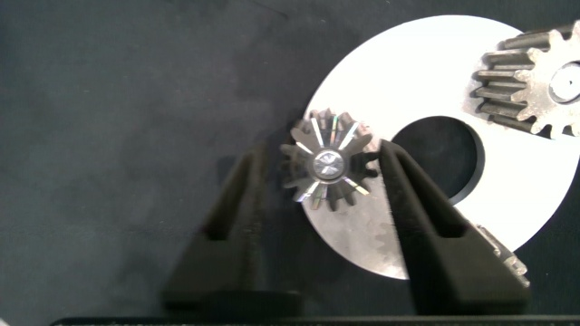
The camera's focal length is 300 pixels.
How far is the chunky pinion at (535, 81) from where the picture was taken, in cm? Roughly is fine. around 11 centimetres
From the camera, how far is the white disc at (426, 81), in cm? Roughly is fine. around 14 centimetres
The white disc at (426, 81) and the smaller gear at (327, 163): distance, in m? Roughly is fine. around 0.06 metres
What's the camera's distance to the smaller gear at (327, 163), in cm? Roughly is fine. around 13 centimetres
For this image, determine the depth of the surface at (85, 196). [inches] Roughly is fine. around 7 inches
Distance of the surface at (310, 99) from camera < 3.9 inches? no
